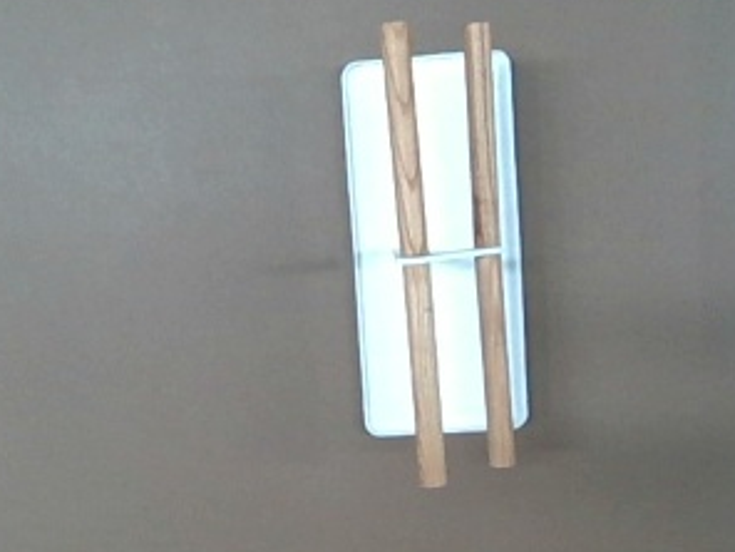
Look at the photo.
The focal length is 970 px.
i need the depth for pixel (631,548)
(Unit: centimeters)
63.7cm.
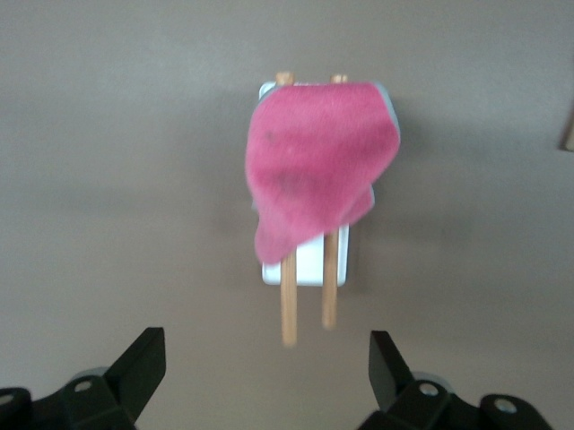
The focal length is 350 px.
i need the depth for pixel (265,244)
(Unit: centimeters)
30.3cm.
